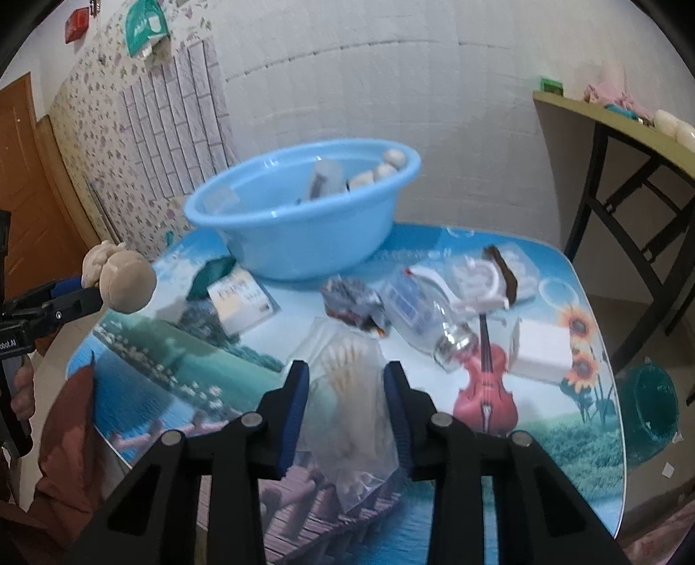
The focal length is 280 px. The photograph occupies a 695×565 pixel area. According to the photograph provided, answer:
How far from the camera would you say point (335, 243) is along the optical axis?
0.226 meters

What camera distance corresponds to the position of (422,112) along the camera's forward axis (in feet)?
1.958

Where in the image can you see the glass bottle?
[433,321]

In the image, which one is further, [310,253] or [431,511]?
[310,253]

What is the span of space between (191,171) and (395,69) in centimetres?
82.4

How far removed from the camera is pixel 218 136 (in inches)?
30.52

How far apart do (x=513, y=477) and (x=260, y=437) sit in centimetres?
7.4

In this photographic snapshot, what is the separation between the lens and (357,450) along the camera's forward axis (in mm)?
103

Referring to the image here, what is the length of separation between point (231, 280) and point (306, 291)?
0.076 m

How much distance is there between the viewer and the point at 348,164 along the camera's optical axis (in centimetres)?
35.7

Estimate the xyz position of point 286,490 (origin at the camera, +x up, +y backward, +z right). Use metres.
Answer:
(-0.120, -0.122, -0.035)

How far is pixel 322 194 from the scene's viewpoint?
0.249 m

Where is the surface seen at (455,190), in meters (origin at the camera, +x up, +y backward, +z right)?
(0.268, -0.718, 0.309)

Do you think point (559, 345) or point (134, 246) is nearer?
point (559, 345)

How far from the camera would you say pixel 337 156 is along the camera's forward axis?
362 millimetres

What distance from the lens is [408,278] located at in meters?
0.196

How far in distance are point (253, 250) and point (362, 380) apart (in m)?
0.155

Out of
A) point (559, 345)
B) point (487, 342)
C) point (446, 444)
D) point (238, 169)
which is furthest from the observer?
point (238, 169)
